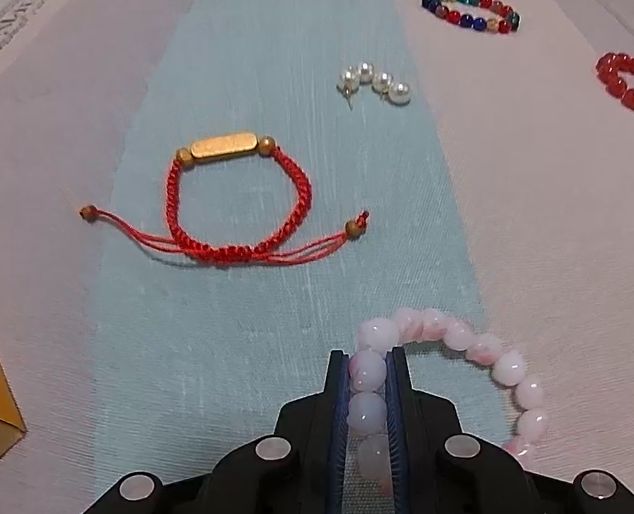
In terms of distance to the camera, which is greater: the surface at (233,76) or the surface at (191,268)?
=> the surface at (233,76)
In the actual world, the surface at (589,36) is how far from the surface at (73,477)?
=> 41.6cm
How far does the surface at (294,475) sit from the surface at (607,320)?
=> 14.3cm
